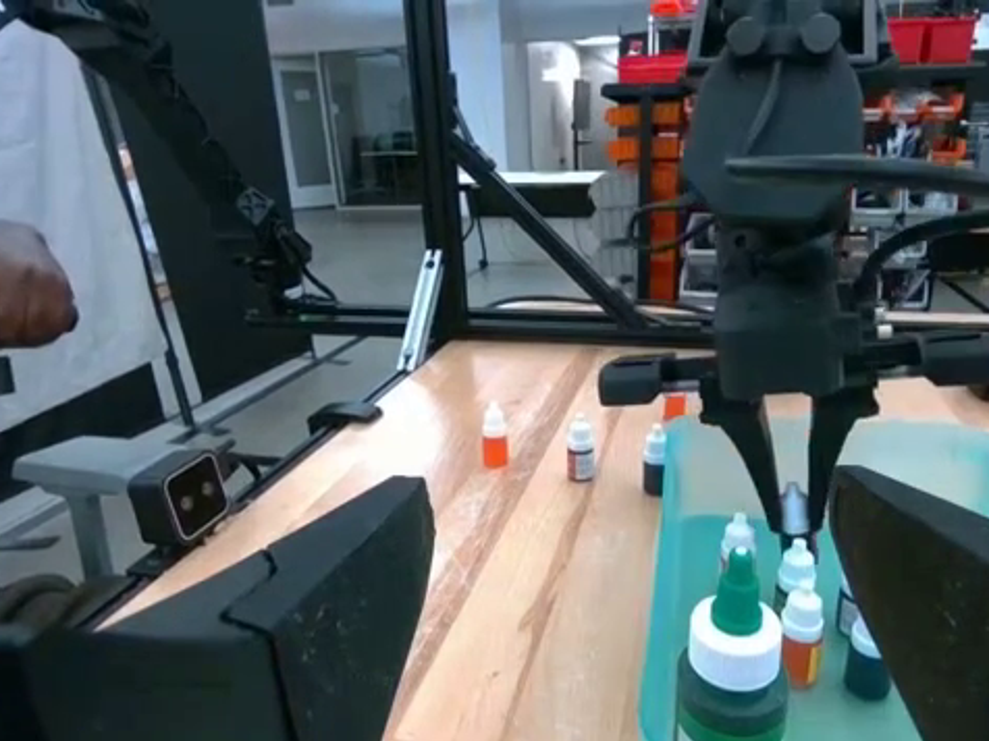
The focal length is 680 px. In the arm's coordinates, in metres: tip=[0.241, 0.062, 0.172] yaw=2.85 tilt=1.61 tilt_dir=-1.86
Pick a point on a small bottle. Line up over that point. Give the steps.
Small bottle: at (578, 432)
Going straight down, the gripper lands: below the picture
Offset right in the picture ≈ -0.008 m
Offset up in the picture ≈ 0.345 m
Picture right, in the arm's axes = (cos(yaw), sin(yaw)) = (cos(2.85), sin(2.85)) = (-0.958, 0.287)
Picture up, in the arm's axes = (-sin(yaw), cos(yaw)) = (-0.287, -0.958)
Move = offset right × picture right + offset up × picture up = -0.008 × (-0.958, 0.287) + 0.345 × (-0.287, -0.958) = (-0.091, -0.333) m
Goal = tip + move = (0.241, 0.062) + (-0.091, -0.333) = (0.150, -0.271) m
Length of the move = √((-0.091)² + (-0.333)²) = 0.345 m
Lined up before moving (within 0.02 m)? 0.345 ≥ 0.02, so no
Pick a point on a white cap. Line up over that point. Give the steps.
White cap: at (495, 424)
Going straight down, the gripper lands: below the picture
Offset right in the picture ≈ -0.068 m
Offset up in the picture ≈ 0.363 m
Picture right, in the arm's axes = (cos(yaw), sin(yaw)) = (cos(2.85), sin(2.85)) = (-0.958, 0.287)
Picture up, in the arm's axes = (-sin(yaw), cos(yaw)) = (-0.287, -0.958)
Move = offset right × picture right + offset up × picture up = -0.068 × (-0.958, 0.287) + 0.363 × (-0.287, -0.958) = (-0.039, -0.367) m
Goal = tip + move = (0.241, 0.062) + (-0.039, -0.367) = (0.202, -0.305) m
Length of the move = √((-0.039)² + (-0.367)²) = 0.369 m
Lined up before moving (within 0.02 m)? 0.369 ≥ 0.02, so no
